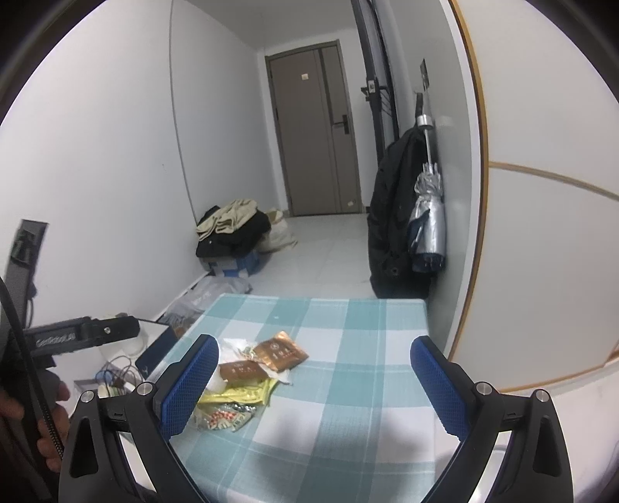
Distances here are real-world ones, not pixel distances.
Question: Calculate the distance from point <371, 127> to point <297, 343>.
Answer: 239.0 centimetres.

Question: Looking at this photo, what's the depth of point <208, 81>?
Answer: 127.8 centimetres.

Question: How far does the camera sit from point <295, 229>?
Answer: 227.9 centimetres.

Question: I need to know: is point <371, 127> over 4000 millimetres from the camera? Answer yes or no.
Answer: No.

